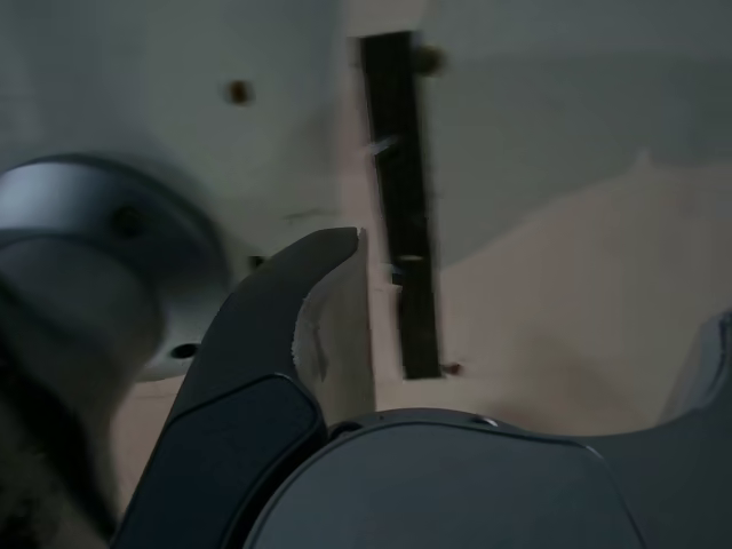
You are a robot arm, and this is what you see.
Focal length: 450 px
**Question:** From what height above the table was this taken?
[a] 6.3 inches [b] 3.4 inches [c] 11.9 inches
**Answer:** a

